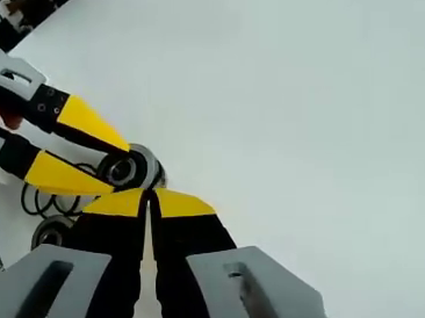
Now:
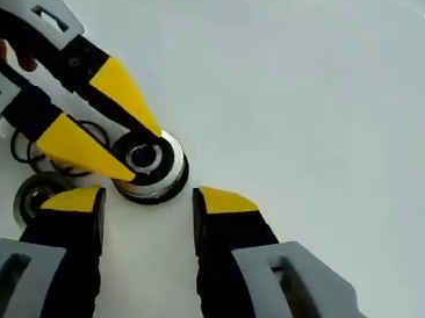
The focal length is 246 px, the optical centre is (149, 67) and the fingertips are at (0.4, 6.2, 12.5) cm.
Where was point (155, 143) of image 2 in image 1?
[128, 157]
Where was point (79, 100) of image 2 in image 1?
[59, 139]
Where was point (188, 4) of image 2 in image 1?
[148, 26]
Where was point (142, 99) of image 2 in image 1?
[104, 122]
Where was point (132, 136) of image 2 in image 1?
[111, 158]
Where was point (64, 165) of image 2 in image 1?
[67, 205]
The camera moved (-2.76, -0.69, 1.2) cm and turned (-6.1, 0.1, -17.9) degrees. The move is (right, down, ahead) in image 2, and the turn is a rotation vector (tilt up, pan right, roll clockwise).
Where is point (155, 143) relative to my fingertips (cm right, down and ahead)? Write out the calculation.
Match in image 1: (128, 157)
Lens distortion: small
Corrected for the turn = (128, 157) rotated by (6.1, -0.1, 17.9) degrees = (106, 118)
Disparity in x = 106 − 155 = -49 px
Pixels from centre = 106 − 149 = -43 px
Depth = (focal length × move right − pixels from centre × move ahead) ÷ disparity = (246 × (-2.76) − (-43) × 1.2) ÷ (-49) = (-678.96 − (-51.6)) ÷ (-49) = -627.36 ÷ (-49) = 12.8 cm
Right of the camera = (x − centre x) × depth ÷ focal length = (155 − 149) × 12.8 ÷ 246 = 0.3 cm
Down from the camera = (y − centre y) × depth ÷ focal length = (143 − 67) × 12.8 ÷ 246 = 4.0 cm
Offset = (right, down, depth) − fingertips = (0.3, 4.0, 12.8) − (0.4, 6.2, 12.5) = (-0.1, -2.2, 0.3) cm
Between the fingers? no
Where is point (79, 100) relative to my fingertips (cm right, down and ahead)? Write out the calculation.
Match in image 1: (59, 139)
Lens distortion: too large to triangulate
Depth ≈ 19.4 cm
Right of the camera ≈ -5.7 cm
Down from the camera ≈ 2.7 cm
Offset = (right, down, depth) − fingertips = (-5.7, 2.7, 19.4) − (0.4, 6.2, 12.5) = (-6.1, -3.5, 6.9) cm
Between the fingers? no
